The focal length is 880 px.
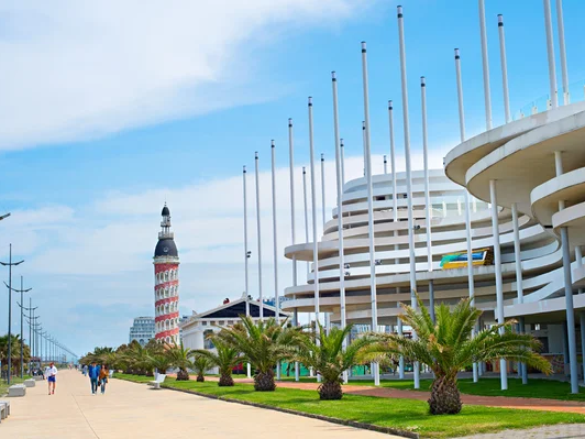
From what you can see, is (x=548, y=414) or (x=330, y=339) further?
(x=330, y=339)

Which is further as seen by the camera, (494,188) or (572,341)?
(494,188)

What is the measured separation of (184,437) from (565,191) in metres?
17.2

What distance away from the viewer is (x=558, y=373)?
48581 millimetres

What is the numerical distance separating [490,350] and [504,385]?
12.1 metres

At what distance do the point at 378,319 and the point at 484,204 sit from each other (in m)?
12.4

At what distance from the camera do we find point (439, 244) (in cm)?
6689

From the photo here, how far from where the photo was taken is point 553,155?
31.2 meters

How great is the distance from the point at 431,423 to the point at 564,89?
57.7ft

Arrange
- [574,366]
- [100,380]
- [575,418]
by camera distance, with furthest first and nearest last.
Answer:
[100,380]
[574,366]
[575,418]

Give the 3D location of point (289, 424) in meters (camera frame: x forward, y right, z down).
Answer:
(20.87, -0.07, 4.87)

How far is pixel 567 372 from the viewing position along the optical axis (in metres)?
43.9

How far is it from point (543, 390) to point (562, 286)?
17.9ft

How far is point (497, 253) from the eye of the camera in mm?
35104

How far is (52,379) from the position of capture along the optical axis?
1760 inches

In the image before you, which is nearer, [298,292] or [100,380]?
[100,380]

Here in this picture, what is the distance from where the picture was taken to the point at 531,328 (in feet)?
203

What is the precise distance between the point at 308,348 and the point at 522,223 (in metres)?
28.5

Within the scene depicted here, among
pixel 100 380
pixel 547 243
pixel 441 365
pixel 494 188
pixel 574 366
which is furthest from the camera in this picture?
pixel 547 243

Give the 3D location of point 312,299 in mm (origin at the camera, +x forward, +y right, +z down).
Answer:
(63096, 1465, 5783)

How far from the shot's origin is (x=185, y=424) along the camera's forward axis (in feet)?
72.1

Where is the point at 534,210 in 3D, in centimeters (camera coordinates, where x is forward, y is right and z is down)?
(3464, 958, -35)

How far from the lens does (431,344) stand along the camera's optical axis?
20692 mm
